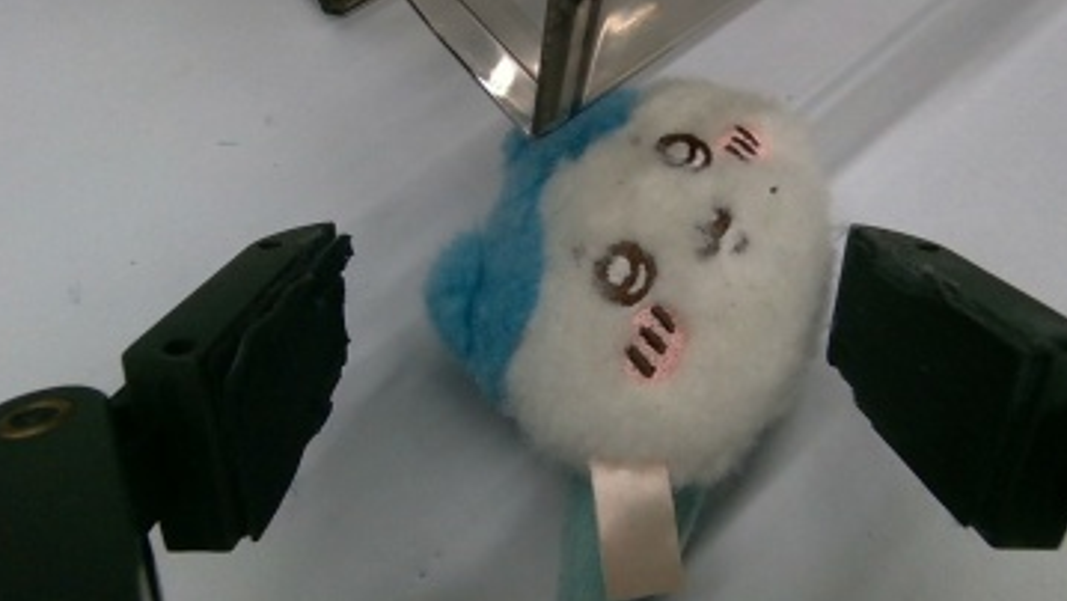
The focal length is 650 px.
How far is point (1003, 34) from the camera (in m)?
0.144
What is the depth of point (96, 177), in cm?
12.5
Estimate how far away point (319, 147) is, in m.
0.129
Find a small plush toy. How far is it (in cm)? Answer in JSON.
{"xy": [628, 296], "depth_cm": 8.5}
